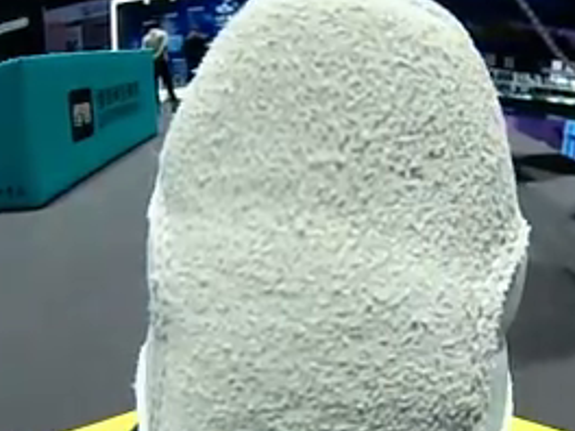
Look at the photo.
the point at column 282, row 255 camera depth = 0.057 meters
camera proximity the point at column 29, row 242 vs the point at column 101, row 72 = the point at column 29, row 242
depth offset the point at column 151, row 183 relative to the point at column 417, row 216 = 0.389 meters
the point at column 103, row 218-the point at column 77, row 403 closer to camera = the point at column 77, row 403
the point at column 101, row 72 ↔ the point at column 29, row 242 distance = 0.269 meters
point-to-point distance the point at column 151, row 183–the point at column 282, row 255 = 0.411 meters
